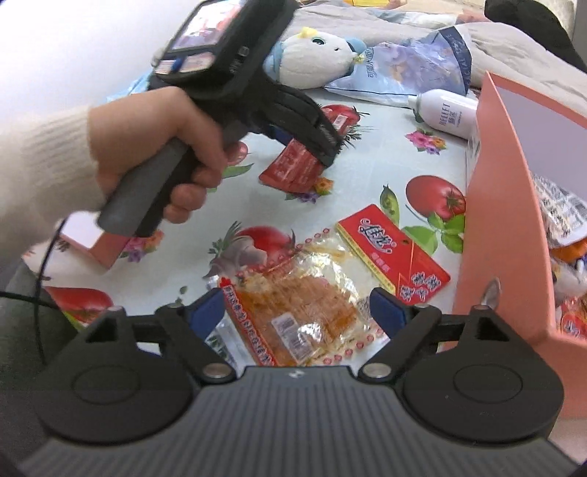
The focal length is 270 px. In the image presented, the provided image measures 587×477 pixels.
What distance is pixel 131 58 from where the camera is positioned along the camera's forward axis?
3.038ft

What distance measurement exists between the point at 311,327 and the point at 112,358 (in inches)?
5.72

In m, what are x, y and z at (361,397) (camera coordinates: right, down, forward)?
(0.013, 0.035, 0.047)

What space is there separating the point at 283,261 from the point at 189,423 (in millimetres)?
182

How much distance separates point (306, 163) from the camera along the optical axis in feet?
0.845

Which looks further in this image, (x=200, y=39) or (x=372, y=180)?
(x=372, y=180)

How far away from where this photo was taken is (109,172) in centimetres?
13.4

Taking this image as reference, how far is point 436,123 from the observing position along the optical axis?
31.7 cm

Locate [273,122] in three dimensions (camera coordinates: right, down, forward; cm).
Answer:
(-1.7, -7.0, 17.5)

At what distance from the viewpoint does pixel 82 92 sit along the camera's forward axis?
770mm

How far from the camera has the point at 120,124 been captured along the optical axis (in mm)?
118

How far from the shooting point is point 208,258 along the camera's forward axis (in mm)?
225

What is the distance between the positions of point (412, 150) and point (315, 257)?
195mm

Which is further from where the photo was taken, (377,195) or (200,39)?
(377,195)

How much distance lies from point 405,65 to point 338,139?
29.1 centimetres

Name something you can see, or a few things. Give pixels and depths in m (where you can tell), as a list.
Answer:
- orange box [499, 206]: 0.136 m
- clear dried-snack packet [301, 305]

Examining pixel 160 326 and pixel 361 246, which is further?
pixel 361 246

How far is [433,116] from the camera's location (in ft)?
1.021
